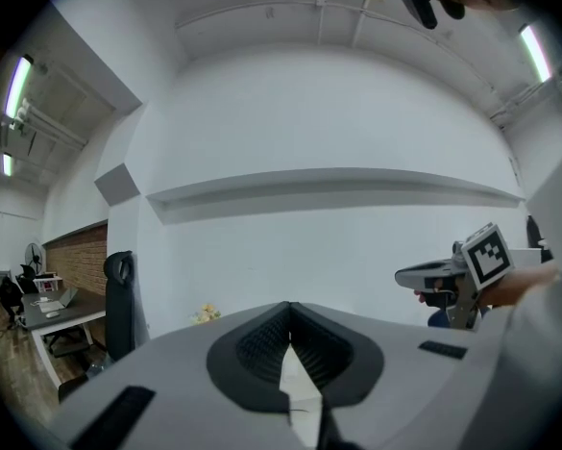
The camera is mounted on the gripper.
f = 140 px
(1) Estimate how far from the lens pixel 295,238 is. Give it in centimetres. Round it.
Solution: Around 73 cm
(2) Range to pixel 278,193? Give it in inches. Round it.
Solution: Around 30 in
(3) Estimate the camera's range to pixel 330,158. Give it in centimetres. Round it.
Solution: Around 62 cm
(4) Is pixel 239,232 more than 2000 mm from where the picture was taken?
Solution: No
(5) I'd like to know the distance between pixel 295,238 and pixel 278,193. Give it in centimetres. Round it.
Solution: Around 26 cm
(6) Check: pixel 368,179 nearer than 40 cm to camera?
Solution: No
